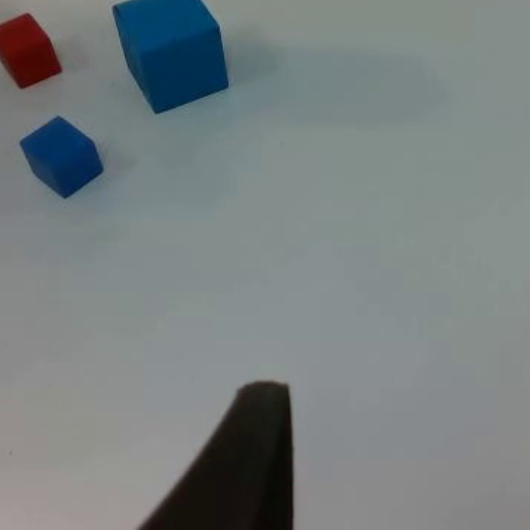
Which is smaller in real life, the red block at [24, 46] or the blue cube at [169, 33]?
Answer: red block
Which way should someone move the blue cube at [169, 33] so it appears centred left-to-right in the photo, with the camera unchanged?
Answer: right
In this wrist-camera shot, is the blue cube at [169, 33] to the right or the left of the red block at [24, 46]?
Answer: right
